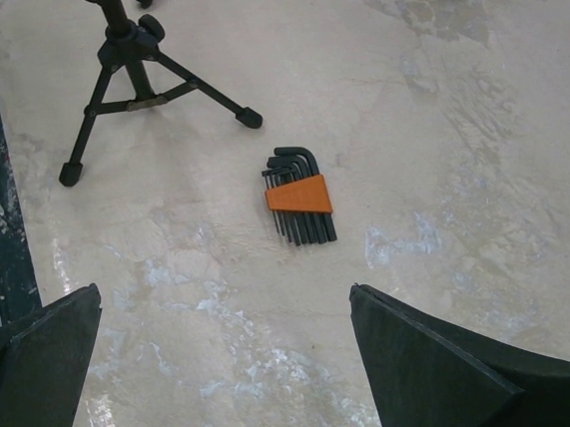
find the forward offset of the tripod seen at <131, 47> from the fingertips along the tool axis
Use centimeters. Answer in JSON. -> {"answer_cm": 22.4}
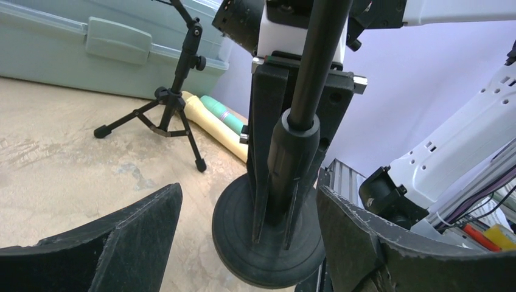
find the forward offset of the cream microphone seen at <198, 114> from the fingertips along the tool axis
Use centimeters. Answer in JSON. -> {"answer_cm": 31.3}
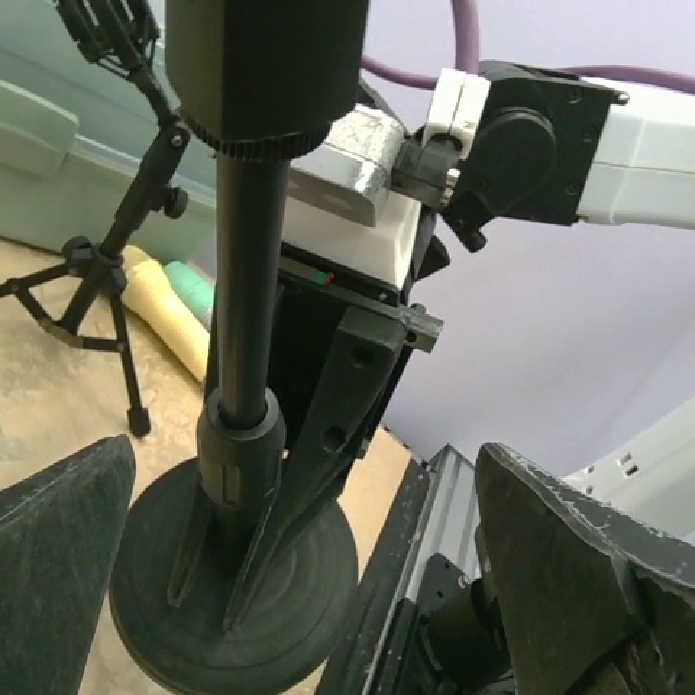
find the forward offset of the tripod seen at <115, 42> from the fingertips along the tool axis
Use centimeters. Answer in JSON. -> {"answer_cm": 25.5}
